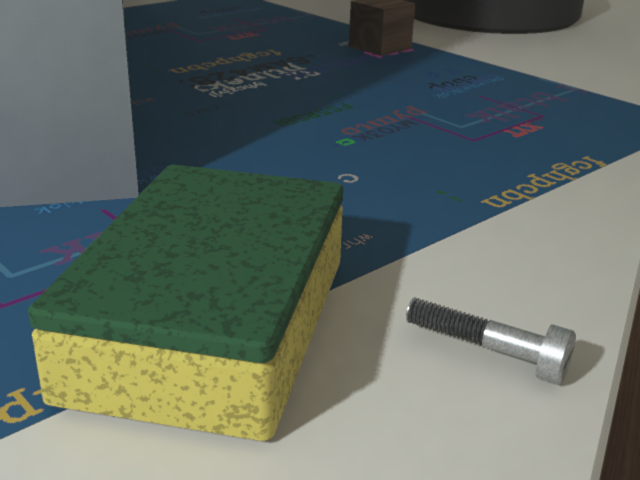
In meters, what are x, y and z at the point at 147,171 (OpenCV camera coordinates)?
(-0.072, -0.029, 0.338)

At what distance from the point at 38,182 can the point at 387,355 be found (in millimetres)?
156

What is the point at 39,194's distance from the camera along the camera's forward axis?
0.305 meters

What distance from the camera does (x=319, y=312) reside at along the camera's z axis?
240 mm

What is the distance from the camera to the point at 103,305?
19.2 cm

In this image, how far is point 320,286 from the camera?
0.236 metres

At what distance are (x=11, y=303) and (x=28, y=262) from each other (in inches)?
1.00

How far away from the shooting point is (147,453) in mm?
191

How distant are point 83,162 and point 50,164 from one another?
0.012m

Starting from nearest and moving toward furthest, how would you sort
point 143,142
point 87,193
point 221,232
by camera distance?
1. point 221,232
2. point 87,193
3. point 143,142

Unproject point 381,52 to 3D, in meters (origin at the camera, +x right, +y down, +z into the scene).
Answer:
(0.039, -0.118, 0.508)

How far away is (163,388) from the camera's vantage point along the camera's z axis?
19.1 cm

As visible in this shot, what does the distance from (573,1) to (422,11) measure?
0.354 feet

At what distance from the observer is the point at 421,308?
23.1cm

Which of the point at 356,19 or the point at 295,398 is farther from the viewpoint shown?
the point at 356,19

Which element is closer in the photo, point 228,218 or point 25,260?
point 228,218

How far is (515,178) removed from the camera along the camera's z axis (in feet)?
1.123
